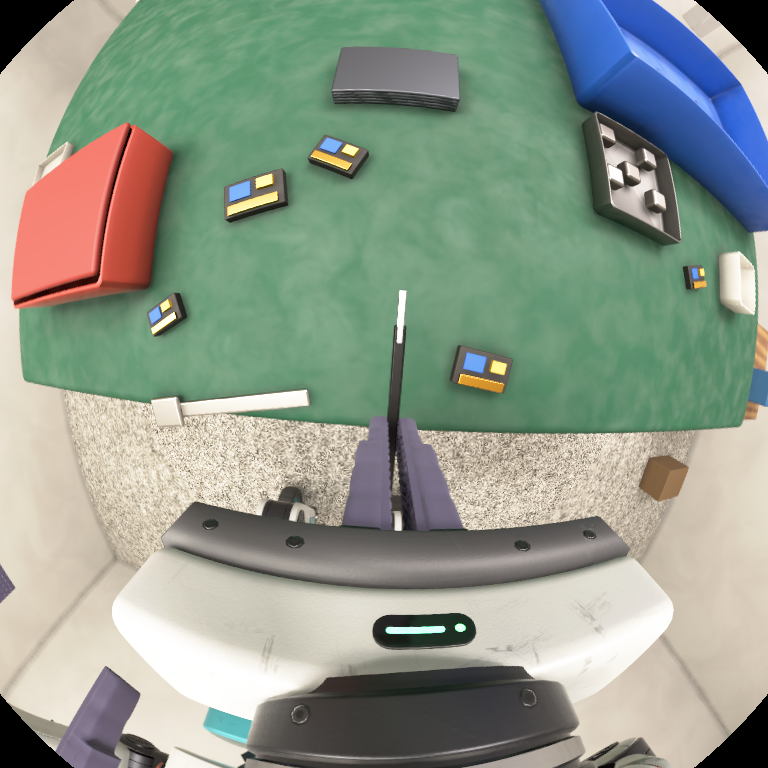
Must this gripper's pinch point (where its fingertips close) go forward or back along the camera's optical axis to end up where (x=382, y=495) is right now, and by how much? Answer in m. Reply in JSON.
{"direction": "back", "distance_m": 0.098}

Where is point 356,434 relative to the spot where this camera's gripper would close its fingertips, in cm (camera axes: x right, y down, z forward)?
(-10.4, 14.7, 84.9)

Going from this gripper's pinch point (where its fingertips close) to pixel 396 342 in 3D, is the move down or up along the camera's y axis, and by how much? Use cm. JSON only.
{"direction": "up", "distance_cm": 6.1}

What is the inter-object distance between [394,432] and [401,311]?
0.081m

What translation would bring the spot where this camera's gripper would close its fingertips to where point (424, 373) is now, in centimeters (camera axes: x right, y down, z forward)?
(3.3, -4.4, 7.1)

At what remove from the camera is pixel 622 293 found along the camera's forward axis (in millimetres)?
257

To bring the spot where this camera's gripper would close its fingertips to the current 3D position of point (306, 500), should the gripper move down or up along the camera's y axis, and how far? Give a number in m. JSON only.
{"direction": "down", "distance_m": 0.438}

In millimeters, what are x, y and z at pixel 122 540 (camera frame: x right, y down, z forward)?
(-1735, 1039, 1230)

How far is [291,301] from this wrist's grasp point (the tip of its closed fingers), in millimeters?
155

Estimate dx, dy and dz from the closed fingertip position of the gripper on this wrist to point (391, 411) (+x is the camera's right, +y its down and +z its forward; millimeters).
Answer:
(0, -16, -7)

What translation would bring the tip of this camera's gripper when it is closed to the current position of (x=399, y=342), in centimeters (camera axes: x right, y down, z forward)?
(0.5, -6.1, -1.7)

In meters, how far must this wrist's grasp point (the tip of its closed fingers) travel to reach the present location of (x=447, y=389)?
0.097

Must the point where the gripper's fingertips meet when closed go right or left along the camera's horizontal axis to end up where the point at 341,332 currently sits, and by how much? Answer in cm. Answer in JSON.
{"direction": "left", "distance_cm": 4.4}

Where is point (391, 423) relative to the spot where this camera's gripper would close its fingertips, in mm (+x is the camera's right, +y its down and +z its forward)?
(0, -7, -5)

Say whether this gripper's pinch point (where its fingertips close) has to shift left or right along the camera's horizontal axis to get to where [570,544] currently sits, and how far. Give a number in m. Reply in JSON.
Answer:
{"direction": "right", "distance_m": 0.046}

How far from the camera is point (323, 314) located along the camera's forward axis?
0.867 feet

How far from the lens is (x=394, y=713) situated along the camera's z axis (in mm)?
21

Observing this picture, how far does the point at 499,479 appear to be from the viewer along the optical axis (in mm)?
1102
